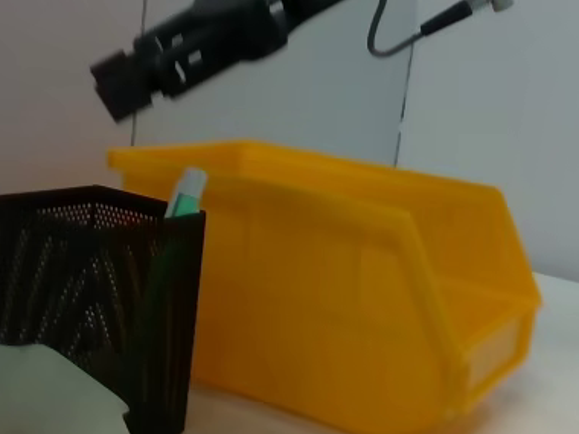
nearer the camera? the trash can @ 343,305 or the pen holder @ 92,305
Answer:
the pen holder
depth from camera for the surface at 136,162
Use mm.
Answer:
about 503 millimetres
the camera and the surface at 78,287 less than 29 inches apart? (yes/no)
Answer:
yes
